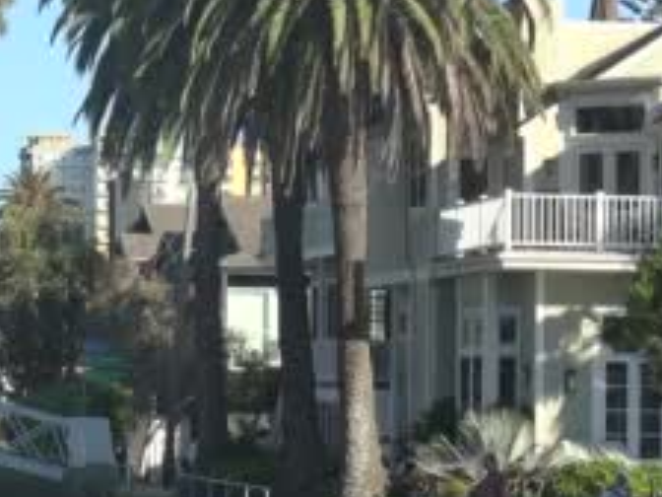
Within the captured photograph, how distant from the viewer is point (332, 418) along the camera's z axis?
60.8 metres

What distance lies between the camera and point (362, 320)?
1850 inches

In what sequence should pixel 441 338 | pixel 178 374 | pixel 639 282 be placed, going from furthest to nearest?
pixel 178 374 → pixel 441 338 → pixel 639 282

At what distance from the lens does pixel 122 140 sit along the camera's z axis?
2073 inches

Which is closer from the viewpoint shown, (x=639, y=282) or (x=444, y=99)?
(x=639, y=282)

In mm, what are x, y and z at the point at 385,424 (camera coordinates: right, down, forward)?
(1220, 3922, 56717)

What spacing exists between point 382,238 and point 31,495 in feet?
69.2

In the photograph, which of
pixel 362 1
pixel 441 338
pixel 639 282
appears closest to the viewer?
pixel 639 282

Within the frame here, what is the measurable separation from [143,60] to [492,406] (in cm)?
927

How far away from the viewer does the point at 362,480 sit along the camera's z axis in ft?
150

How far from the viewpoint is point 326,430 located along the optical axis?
61.0 m

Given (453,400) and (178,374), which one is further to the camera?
(178,374)

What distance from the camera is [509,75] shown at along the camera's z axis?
153 ft

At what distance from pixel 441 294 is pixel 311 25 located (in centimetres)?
987

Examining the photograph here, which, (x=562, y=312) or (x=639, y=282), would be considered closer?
(x=639, y=282)

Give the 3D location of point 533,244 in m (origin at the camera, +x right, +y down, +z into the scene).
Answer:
(3.71, -0.08, 46.67)

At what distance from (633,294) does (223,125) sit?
12233 mm

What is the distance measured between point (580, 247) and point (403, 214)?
9.47 meters

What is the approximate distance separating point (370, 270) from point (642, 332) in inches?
897

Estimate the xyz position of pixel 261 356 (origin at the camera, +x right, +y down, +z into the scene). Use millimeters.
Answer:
(-2061, 3200, 75491)

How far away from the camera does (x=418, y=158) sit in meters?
47.6

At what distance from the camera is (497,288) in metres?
49.1

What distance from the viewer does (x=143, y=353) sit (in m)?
72.0
